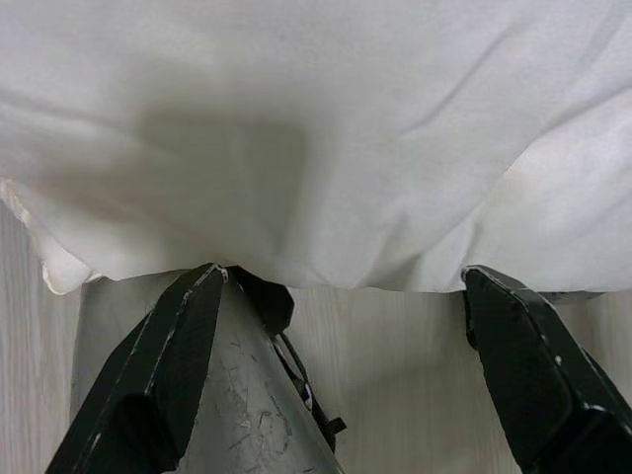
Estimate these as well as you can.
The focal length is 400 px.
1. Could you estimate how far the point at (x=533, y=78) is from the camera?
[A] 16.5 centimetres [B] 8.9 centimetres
B
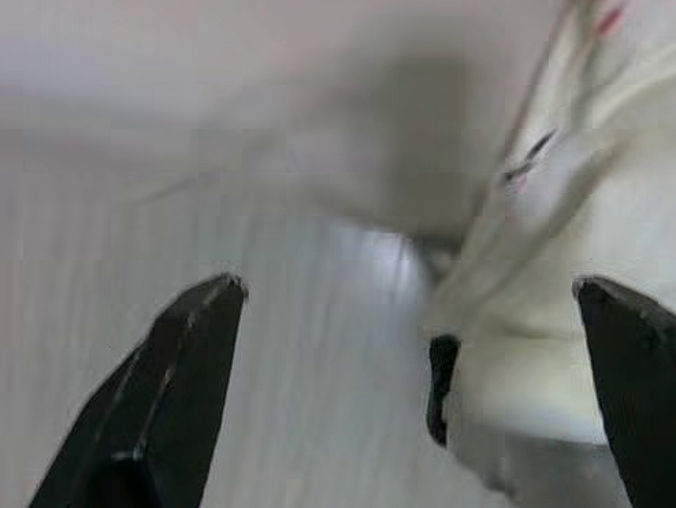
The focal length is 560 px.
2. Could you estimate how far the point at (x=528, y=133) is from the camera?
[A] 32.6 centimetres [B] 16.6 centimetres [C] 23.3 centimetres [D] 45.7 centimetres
C
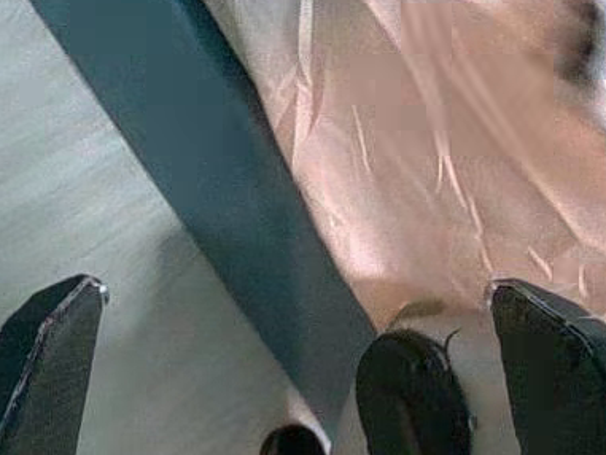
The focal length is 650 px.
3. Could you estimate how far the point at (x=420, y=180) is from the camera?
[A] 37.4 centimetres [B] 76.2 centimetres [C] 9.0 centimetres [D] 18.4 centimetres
A
